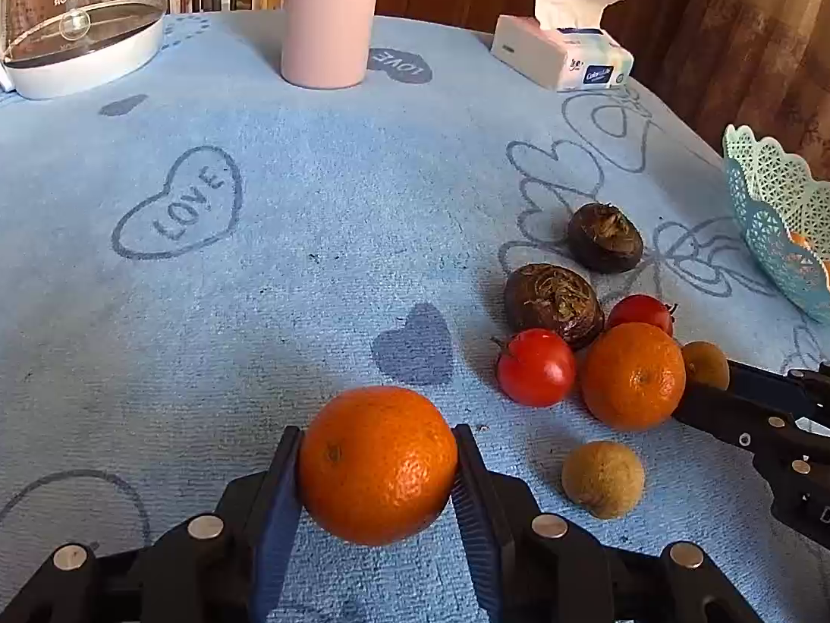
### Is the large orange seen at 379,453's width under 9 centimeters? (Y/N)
Y

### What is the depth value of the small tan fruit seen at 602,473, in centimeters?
12.5 centimeters

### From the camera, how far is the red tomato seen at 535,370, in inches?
5.9 inches

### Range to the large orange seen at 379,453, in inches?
3.8 inches

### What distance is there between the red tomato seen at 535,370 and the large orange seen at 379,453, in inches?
3.0 inches

